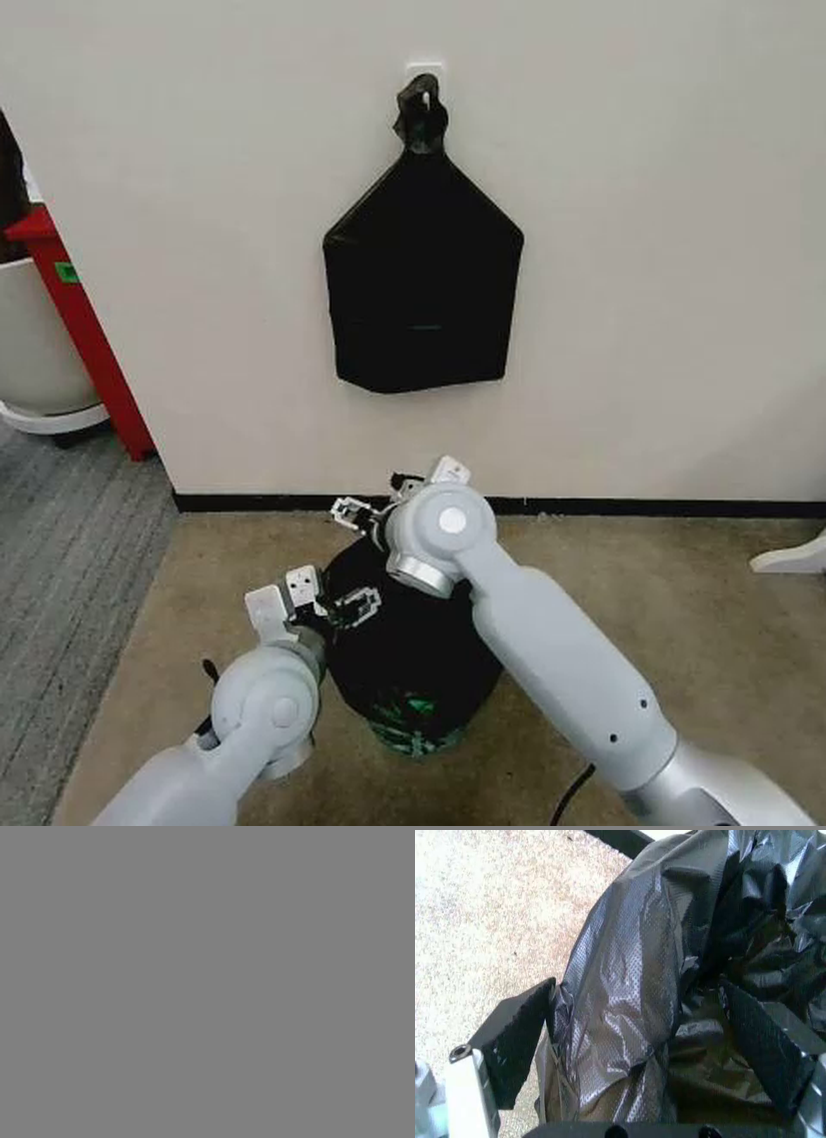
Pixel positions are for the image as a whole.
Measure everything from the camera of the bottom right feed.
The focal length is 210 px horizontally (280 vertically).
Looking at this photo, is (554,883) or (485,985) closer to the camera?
(485,985)

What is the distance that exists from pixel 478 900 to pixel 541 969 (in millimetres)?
128

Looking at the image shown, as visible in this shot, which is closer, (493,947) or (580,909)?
(493,947)

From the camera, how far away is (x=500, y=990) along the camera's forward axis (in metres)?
0.304

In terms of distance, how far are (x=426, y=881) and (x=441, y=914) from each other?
45 millimetres

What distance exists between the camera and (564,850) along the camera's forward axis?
0.409 meters

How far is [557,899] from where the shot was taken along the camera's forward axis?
14.79 inches

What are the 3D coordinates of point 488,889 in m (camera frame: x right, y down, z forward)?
(-0.214, -0.117, 0.336)

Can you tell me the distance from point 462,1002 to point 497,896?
0.456 ft

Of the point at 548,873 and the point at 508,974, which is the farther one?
the point at 548,873

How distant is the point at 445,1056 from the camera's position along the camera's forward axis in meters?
0.262

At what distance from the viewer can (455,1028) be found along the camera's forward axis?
273mm

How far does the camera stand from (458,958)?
0.969 feet

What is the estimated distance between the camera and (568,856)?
1.338ft

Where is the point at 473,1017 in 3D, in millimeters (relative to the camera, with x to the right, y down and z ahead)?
(-201, 33, 284)

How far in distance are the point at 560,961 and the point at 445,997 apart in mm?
160

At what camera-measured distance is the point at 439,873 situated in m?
0.316
